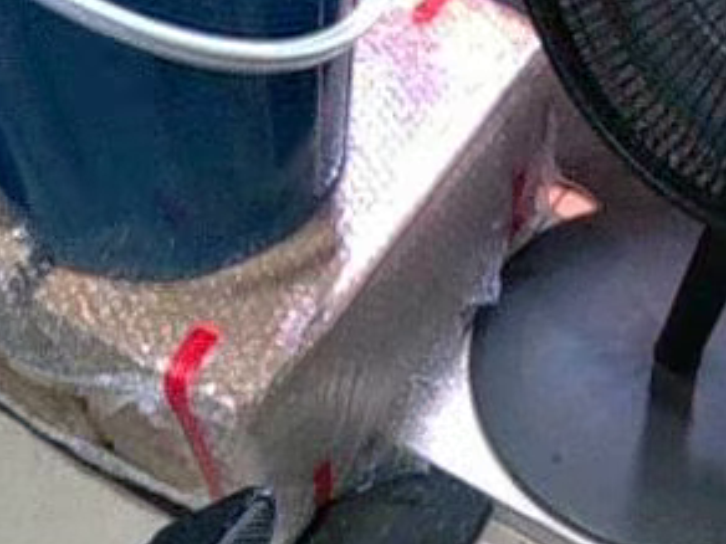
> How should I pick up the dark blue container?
Steady its sides and keep it upright
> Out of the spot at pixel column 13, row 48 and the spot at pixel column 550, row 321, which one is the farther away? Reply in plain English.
The spot at pixel column 550, row 321 is further.
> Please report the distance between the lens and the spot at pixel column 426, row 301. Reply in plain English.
0.717m, roughly.
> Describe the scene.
A dark blue container with a pale curved band across its front rests on a box-like object with a shiny, plastic-like surface and red marks. To the right are a black round grille and a dark round base with a post, which look like parts of a fan. Dark gripper tips show at the bottom edge, and strong light falls across part of the box.
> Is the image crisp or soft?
Soft and grainy, with bright glare
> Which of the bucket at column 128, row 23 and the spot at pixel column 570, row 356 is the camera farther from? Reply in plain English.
The spot at pixel column 570, row 356 is further away.
